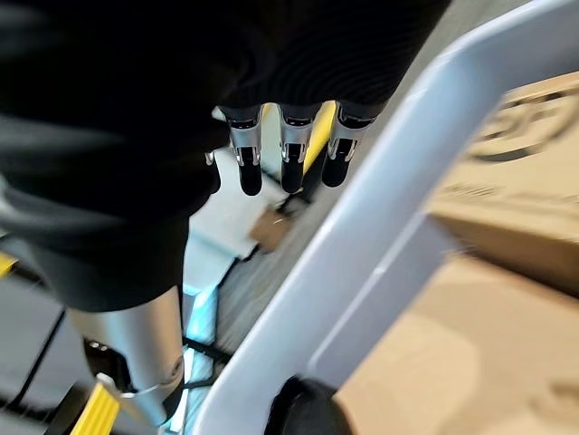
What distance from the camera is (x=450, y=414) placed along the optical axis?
0.626ft

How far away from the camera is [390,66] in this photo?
73mm

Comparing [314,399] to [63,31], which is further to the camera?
[314,399]

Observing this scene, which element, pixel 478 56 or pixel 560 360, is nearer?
pixel 560 360

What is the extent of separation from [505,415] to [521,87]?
0.746 ft

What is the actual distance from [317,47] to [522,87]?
0.787 feet

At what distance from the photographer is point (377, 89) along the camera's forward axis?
0.082 metres

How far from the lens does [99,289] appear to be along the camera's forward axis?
64 mm

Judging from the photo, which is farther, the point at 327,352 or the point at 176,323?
the point at 327,352

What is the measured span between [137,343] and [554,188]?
0.721ft

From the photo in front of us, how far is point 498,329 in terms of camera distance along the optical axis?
0.633ft

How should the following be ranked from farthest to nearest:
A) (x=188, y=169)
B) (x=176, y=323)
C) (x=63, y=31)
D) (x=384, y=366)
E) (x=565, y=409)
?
(x=384, y=366), (x=565, y=409), (x=176, y=323), (x=188, y=169), (x=63, y=31)

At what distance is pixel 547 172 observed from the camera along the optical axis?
0.170m

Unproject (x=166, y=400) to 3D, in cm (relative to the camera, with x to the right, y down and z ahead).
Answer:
(-3.8, 5.7, 9.9)

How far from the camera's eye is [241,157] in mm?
161

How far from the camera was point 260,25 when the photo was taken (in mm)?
55

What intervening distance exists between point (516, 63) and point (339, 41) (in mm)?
232

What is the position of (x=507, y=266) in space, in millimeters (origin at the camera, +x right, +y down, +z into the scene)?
(168, 24, 209)

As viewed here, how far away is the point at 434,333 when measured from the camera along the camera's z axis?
229 millimetres

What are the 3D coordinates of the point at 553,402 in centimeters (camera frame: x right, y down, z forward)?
(14.8, 9.1, 15.1)

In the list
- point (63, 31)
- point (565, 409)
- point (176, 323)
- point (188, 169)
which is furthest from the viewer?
point (565, 409)

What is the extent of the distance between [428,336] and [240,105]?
0.234m

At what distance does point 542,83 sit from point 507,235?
0.116m
